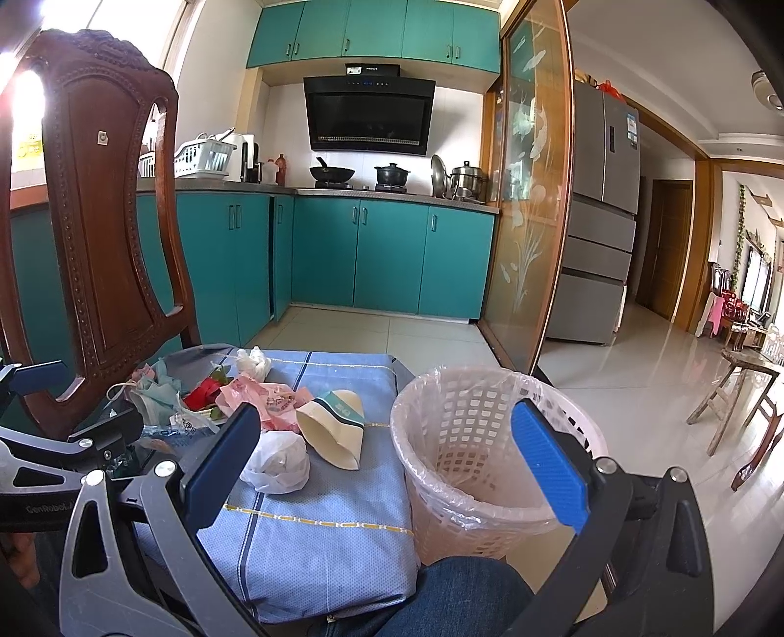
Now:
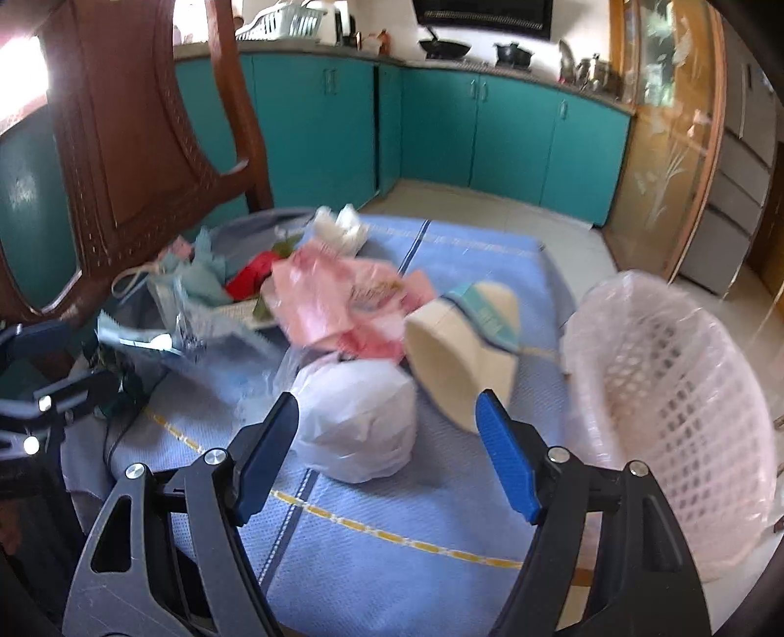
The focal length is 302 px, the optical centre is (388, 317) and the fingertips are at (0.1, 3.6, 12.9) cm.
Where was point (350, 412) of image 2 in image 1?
[275, 450]
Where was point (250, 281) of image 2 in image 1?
[202, 397]
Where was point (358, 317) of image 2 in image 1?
[272, 414]
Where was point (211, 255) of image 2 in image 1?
[170, 378]
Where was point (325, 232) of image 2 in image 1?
[244, 365]
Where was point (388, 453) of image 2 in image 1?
[297, 472]
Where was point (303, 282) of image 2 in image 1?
[240, 397]
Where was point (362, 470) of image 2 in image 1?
[285, 485]
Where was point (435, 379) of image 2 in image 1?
[315, 440]
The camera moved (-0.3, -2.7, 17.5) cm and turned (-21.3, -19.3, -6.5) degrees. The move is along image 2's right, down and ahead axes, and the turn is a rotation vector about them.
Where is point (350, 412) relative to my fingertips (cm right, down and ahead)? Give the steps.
Same point in image 1: (275, 450)
Lens distortion: too large to triangulate
Depth by eye ≈ 12.3 cm
Right of the camera = (x - centre x) × depth / focal length = (350 - 388) × 12.3 / 302 = -1.5 cm
Down from the camera = (y - centre y) × depth / focal length = (412 - 317) × 12.3 / 302 = 3.9 cm
From the fingertips = (right, down, depth) - fingertips = (-1.5, 3.9, 12.3) - (0.1, 3.6, 12.9) = (-1.6, 0.3, -0.6) cm
Between the fingers? yes
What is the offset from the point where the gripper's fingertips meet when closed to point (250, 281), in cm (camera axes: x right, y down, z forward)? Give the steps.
Same point in image 1: (202, 397)
Lens distortion: too large to triangulate
Depth by eye ≈ 25.1 cm
Right of the camera ≈ -12.5 cm
Down from the camera ≈ -3.2 cm
From the fingertips = (right, down, depth) - fingertips = (-12.5, -3.2, 25.1) - (0.1, 3.6, 12.9) = (-12.6, -6.8, 12.2) cm
Between the fingers? no
